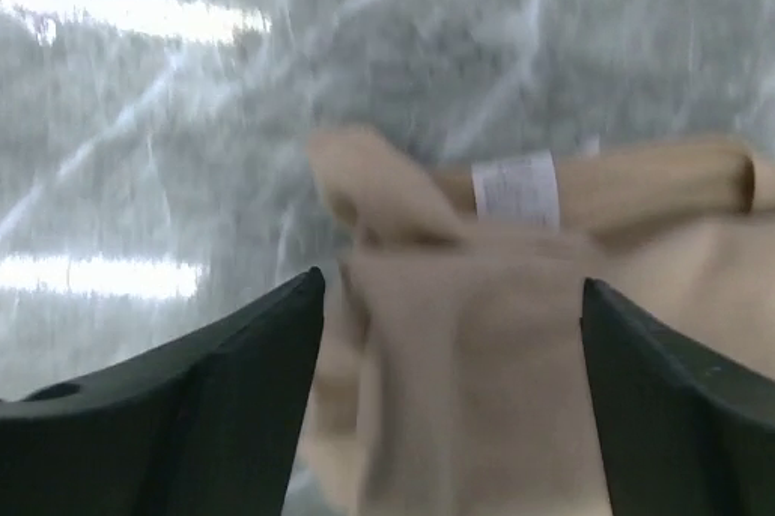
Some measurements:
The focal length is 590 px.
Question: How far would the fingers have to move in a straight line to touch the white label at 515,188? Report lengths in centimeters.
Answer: Measured from the fingertips, the white label at 515,188 is 6.9 cm away.

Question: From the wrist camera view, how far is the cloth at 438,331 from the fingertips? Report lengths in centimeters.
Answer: From the end effector fingertips to the cloth it is 2.8 cm.

